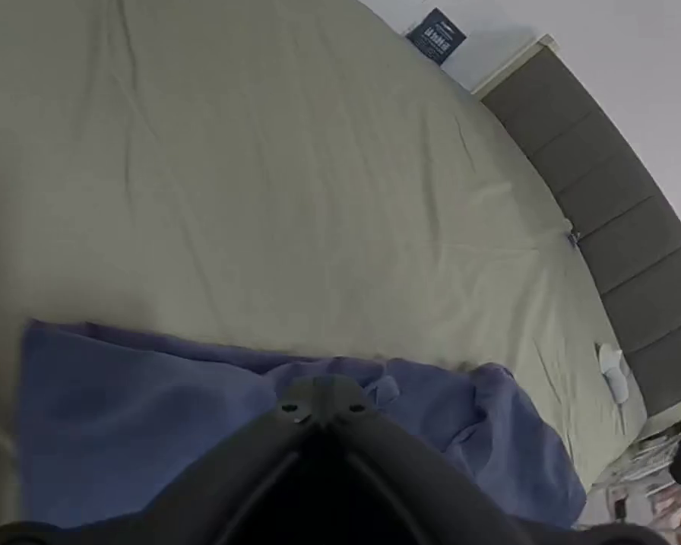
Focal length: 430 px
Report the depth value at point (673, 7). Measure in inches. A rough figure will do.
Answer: Depth: 44 in.
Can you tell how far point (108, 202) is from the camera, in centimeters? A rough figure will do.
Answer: Close to 21 cm.
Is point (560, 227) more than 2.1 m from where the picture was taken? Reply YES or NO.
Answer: NO
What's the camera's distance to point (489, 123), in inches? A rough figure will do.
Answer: The depth is 44 in.
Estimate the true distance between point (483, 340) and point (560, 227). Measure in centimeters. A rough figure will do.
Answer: Best guess: 65 cm.
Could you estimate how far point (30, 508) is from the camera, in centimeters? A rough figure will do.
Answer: The depth is 12 cm.
